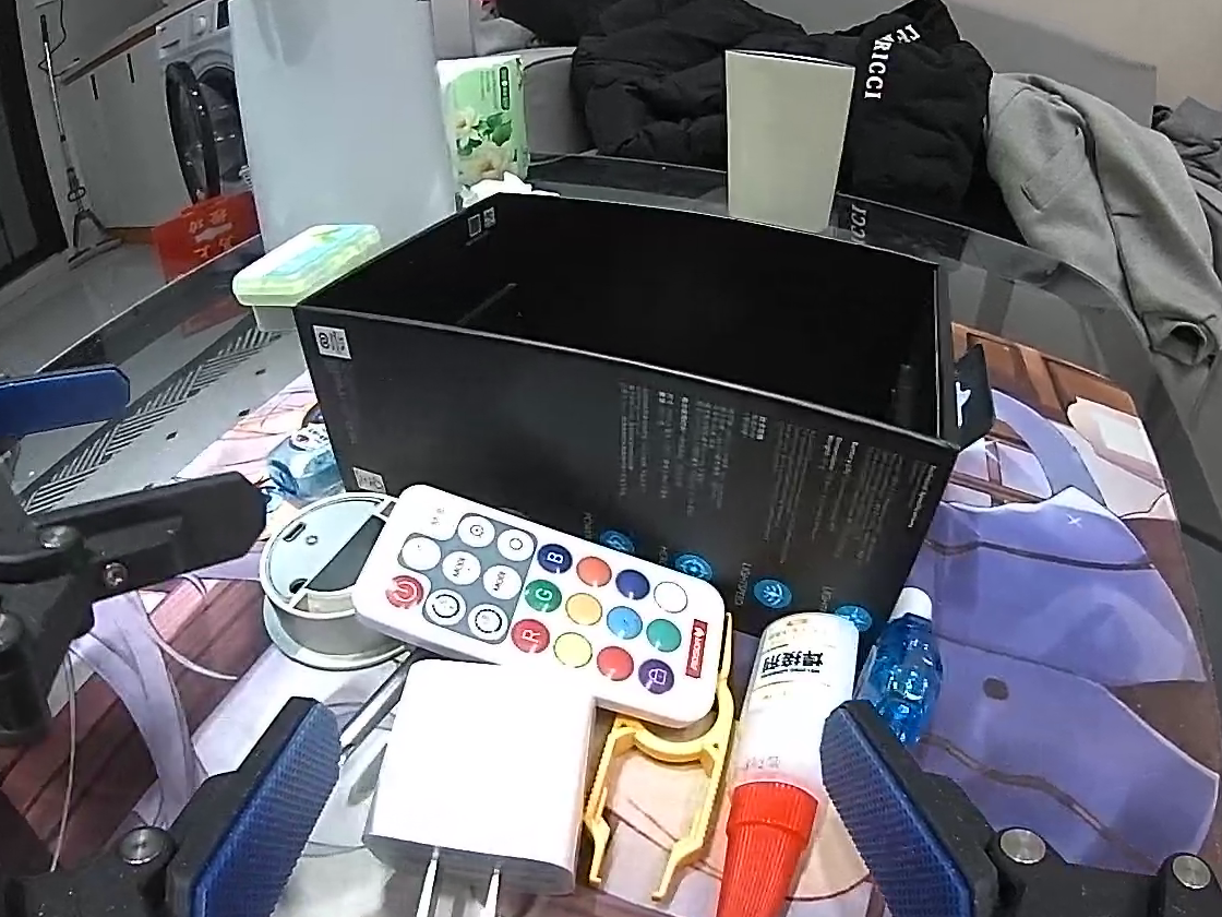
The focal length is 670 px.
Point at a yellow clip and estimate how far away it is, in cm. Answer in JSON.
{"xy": [709, 747], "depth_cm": 14.6}
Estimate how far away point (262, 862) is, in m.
0.07
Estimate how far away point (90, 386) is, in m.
0.17
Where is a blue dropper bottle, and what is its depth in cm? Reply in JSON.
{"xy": [903, 678], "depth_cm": 13.0}
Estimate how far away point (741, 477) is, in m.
0.14
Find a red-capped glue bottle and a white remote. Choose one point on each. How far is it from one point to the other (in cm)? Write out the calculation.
Red-capped glue bottle: pixel (806, 663), depth ~ 14.7 cm
White remote: pixel (467, 580), depth ~ 15.3 cm
Offset in the image plane ~ 8.1 cm
Depth offset = 15.3 - 14.7 = 0.6 cm
Total distance = sqrt(offset in the image plane**2 + depth offset**2) = sqrt(8.1**2 + 0.6**2) = 8.1 cm
